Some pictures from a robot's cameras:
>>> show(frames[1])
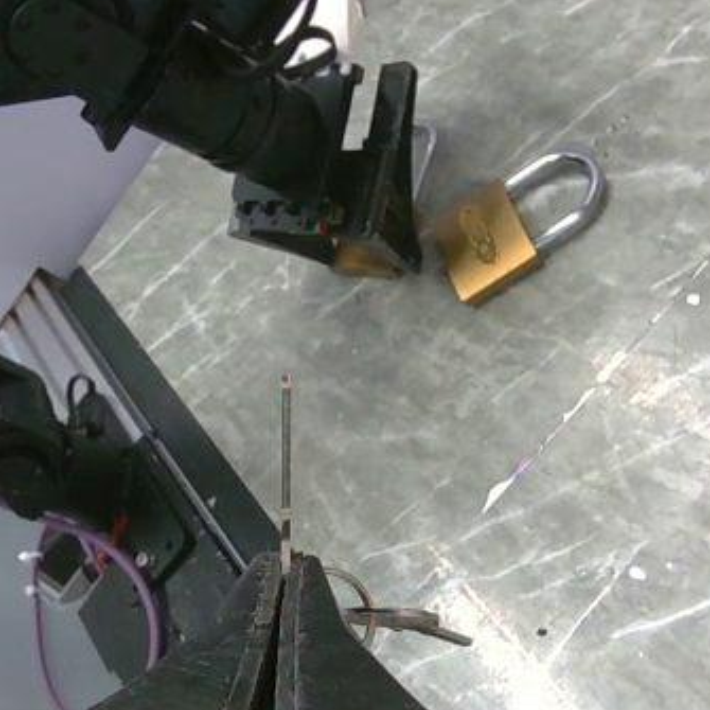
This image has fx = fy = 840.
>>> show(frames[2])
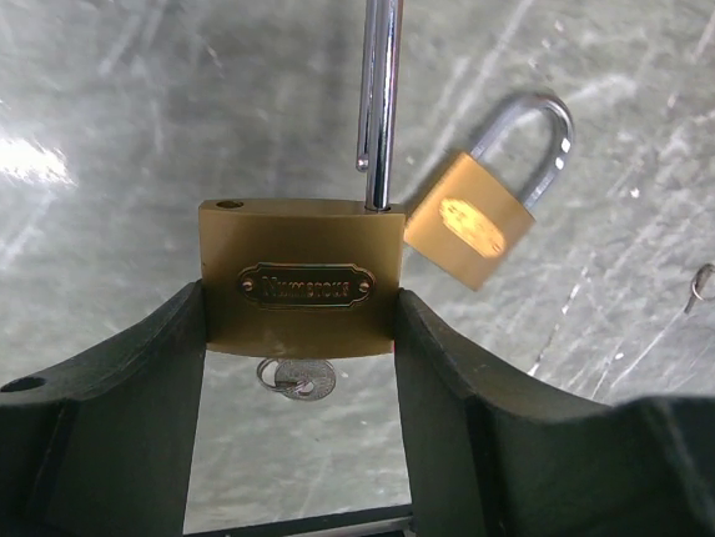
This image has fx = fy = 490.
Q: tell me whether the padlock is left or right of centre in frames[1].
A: right
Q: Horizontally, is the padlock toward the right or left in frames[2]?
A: right
